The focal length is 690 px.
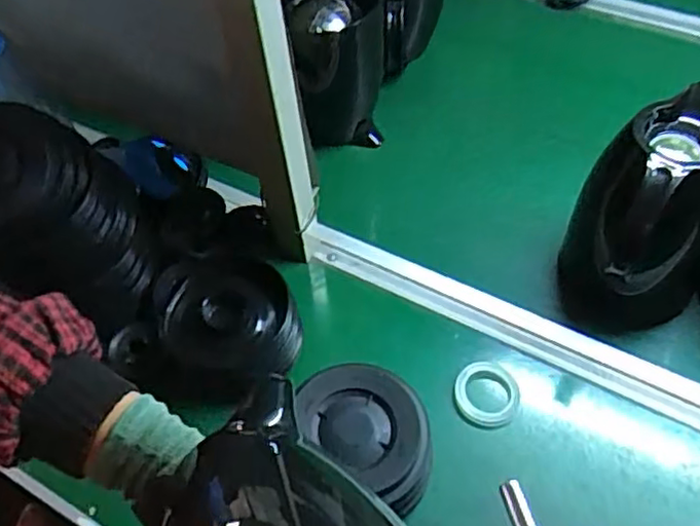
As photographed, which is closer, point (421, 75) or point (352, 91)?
point (352, 91)

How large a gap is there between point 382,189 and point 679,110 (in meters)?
0.315

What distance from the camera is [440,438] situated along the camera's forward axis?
603 millimetres

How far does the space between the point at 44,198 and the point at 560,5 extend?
68.4cm

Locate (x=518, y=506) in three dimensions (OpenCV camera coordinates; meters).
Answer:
(0.122, 0.177, 0.508)

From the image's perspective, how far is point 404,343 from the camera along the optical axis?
2.184 ft

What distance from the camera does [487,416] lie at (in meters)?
0.607

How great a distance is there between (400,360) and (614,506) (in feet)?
0.708

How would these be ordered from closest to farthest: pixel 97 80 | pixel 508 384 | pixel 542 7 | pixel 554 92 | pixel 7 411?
pixel 7 411 → pixel 508 384 → pixel 97 80 → pixel 554 92 → pixel 542 7

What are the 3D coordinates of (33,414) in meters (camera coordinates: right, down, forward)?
(-0.173, 0.083, 0.373)

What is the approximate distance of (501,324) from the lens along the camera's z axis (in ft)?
2.142

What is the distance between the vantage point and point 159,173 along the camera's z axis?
0.741 meters

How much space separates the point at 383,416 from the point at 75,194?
1.023ft

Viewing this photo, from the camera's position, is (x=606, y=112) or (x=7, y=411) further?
(x=606, y=112)

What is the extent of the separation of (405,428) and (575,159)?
35.4 centimetres

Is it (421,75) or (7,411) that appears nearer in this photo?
(7,411)

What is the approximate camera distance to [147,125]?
2.403 feet

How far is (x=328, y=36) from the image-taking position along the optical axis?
25.95 inches

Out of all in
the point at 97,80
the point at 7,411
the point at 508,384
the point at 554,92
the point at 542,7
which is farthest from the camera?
the point at 542,7

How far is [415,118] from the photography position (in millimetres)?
828

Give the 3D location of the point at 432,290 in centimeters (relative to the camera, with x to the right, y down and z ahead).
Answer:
(8.1, 2.7, 68.2)

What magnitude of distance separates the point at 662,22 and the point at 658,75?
0.358ft

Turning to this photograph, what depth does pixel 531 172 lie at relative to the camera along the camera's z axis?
0.740 metres
